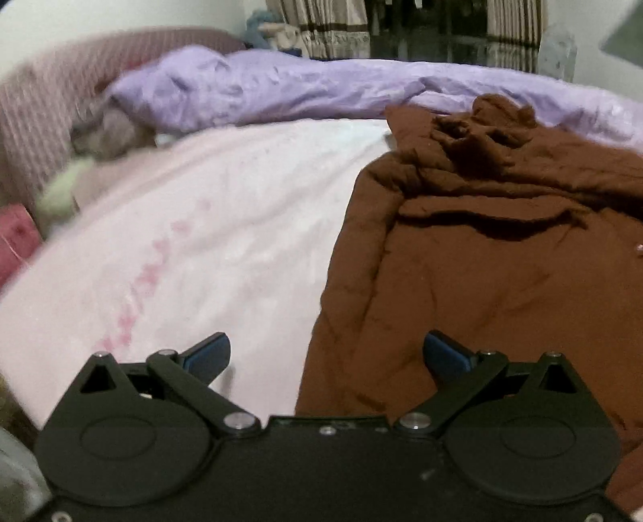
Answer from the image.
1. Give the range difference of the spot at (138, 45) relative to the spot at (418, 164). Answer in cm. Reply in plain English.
It's 63.2 centimetres farther away.
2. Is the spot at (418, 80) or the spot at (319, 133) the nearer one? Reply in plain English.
It looks like the spot at (319, 133) is nearer.
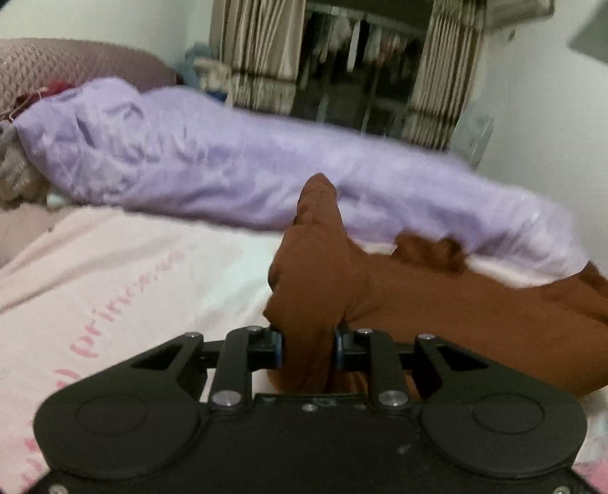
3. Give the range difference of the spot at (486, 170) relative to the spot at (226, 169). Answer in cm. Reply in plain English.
It's 155.5 centimetres farther away.
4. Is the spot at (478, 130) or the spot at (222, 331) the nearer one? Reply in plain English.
It looks like the spot at (222, 331) is nearer.
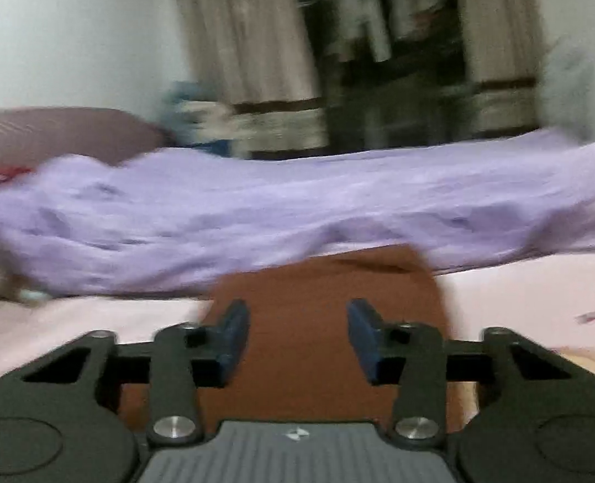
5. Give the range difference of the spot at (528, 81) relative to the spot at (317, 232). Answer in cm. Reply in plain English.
It's 152.3 centimetres farther away.
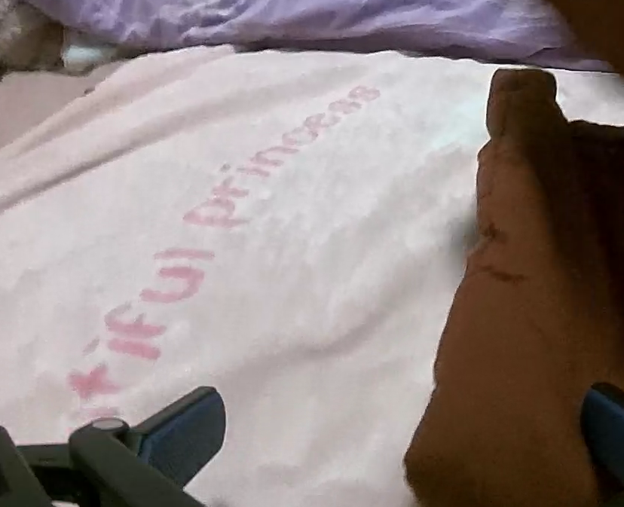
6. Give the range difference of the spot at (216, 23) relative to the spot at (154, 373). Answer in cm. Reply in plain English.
It's 34.7 centimetres farther away.
